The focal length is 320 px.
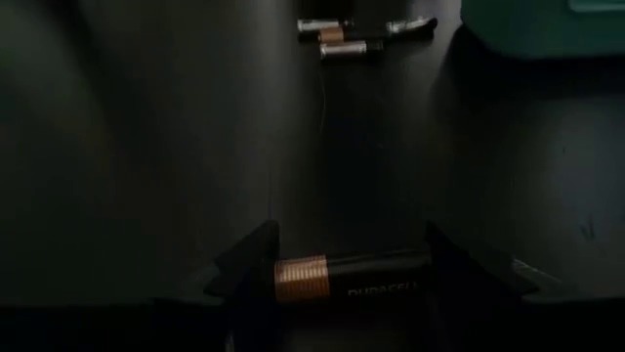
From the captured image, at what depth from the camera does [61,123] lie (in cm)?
17.7

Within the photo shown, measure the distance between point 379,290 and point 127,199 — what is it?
0.114m

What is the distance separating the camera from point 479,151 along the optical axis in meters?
0.161

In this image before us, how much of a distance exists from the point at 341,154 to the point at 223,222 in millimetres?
65

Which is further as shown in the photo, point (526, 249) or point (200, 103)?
point (200, 103)

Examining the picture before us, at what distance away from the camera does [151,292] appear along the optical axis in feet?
0.370

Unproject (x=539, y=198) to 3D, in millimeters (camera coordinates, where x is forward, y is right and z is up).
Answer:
(140, 99, -9)

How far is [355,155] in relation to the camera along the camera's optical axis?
0.520 ft

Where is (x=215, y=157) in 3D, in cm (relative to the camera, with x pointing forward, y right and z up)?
(15.8, -5.0, 1.0)

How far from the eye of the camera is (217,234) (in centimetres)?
12.9

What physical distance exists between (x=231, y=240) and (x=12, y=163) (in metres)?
0.124

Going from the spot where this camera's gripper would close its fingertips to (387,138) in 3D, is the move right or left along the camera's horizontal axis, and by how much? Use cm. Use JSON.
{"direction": "right", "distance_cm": 2.7}

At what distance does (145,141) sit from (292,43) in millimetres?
131

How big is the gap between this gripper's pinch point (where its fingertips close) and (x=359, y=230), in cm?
2.2

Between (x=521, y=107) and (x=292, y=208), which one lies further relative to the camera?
(x=521, y=107)

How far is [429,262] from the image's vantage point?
97 mm

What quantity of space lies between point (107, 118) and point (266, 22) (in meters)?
0.150

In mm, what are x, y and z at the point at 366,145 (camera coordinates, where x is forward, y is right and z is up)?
(163, 26, 17)

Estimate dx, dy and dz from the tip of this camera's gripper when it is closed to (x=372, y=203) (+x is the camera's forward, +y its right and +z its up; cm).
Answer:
(3.0, 1.4, 0.7)

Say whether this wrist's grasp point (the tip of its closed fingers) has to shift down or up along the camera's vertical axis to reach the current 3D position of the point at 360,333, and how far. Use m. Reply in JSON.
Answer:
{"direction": "down", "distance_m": 0.032}

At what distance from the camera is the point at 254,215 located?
13.5 centimetres

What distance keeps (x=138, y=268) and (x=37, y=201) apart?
0.213 feet

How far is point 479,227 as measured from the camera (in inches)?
5.14

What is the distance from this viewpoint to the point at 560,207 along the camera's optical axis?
0.137 m

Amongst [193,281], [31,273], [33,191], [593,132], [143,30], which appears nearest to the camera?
[193,281]

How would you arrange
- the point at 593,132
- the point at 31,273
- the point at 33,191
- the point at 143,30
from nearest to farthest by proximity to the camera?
1. the point at 31,273
2. the point at 33,191
3. the point at 593,132
4. the point at 143,30
